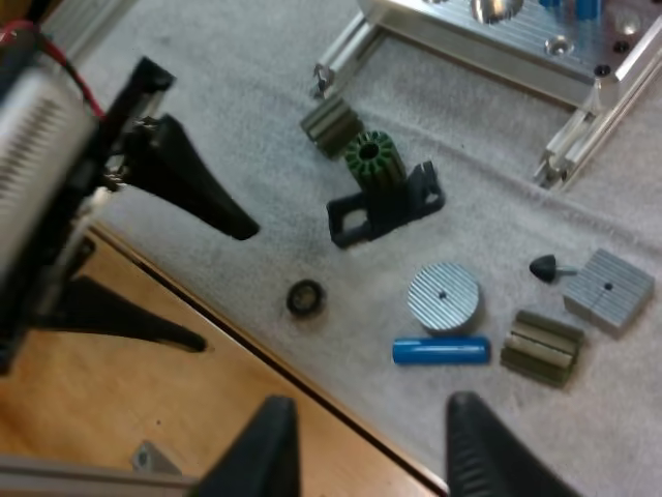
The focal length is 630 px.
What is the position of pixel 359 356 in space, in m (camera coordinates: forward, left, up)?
(0.461, -0.015, -0.072)

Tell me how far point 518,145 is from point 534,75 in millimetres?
52

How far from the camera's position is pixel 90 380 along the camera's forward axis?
0.531 meters

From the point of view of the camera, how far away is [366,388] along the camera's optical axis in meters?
0.450

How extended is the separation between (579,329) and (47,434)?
0.424 meters

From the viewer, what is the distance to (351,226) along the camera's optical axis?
501mm

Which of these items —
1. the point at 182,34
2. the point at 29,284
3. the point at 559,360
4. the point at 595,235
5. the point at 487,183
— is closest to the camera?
the point at 29,284

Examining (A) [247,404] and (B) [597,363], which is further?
(A) [247,404]

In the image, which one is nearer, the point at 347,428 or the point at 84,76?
the point at 347,428

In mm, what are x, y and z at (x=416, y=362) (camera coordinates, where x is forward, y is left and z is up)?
(437, -54, -72)

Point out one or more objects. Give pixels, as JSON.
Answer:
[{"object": "bearing ring", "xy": [302, 298]}]

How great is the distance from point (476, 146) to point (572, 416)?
215 millimetres

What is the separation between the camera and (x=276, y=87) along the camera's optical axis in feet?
1.943

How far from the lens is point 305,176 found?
0.540 metres

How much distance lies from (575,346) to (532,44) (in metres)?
0.217

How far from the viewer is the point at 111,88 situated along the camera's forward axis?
677mm

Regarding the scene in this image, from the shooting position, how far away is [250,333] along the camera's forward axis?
0.499 meters

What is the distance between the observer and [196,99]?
24.56 inches
